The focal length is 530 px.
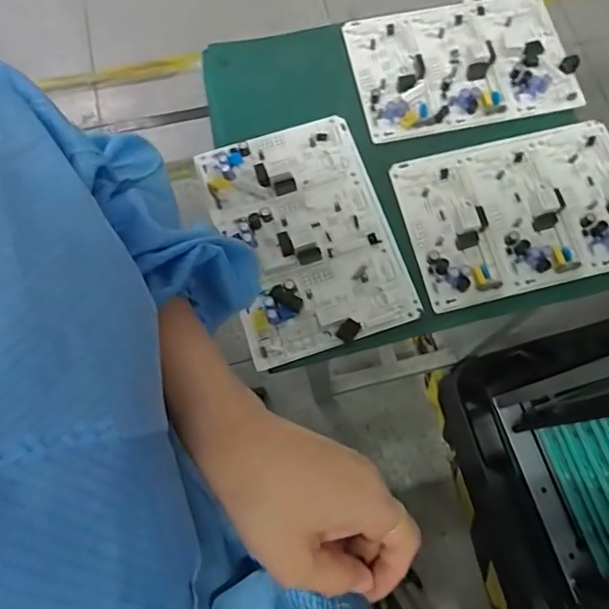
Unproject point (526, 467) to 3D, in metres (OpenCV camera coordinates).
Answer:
(0.349, 0.256, 0.815)

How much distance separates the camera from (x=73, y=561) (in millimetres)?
190

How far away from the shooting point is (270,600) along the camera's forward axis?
0.385 m

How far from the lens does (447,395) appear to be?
1018 millimetres

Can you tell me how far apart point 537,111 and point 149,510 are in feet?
1.662

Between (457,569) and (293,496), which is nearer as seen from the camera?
(293,496)

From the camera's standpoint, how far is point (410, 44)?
1.780 feet

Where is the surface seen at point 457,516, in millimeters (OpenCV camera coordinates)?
(288, 396, 981)

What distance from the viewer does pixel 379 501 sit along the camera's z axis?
0.275 m

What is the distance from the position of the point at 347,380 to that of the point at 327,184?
0.509 m

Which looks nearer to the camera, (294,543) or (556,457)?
(294,543)

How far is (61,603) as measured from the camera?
187mm

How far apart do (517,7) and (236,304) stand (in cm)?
46.5

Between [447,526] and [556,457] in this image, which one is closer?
[556,457]

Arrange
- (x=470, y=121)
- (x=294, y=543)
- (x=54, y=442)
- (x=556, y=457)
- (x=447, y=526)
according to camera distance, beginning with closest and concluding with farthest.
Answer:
(x=54, y=442)
(x=294, y=543)
(x=470, y=121)
(x=556, y=457)
(x=447, y=526)

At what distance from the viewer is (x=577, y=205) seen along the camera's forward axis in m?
0.480

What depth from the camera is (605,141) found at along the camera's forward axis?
497 millimetres

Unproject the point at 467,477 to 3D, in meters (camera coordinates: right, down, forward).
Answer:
(0.305, 0.322, 0.973)

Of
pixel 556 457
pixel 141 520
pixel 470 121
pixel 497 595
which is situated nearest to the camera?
pixel 141 520

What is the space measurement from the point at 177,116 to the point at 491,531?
107.7 centimetres

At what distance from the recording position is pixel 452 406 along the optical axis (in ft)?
3.321

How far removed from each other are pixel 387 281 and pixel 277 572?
0.919 feet
